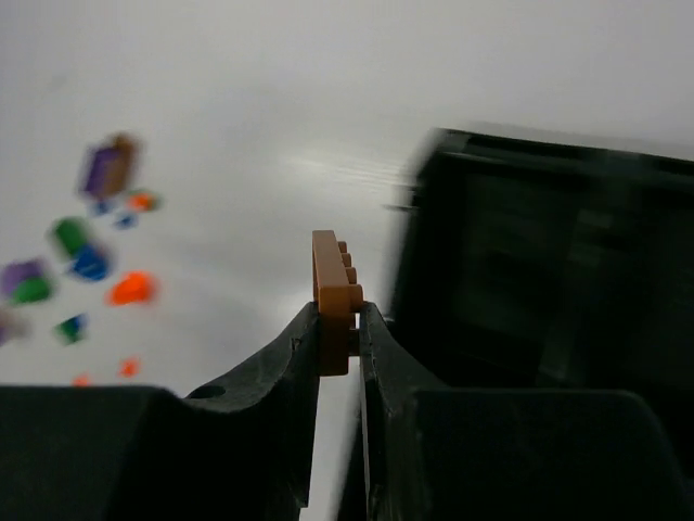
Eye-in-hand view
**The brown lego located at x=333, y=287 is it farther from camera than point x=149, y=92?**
No

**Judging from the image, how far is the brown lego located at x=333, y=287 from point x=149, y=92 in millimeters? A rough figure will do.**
447 mm or so.

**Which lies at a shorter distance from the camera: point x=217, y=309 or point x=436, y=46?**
Point x=436, y=46 is in front.

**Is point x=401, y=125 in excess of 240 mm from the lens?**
Yes

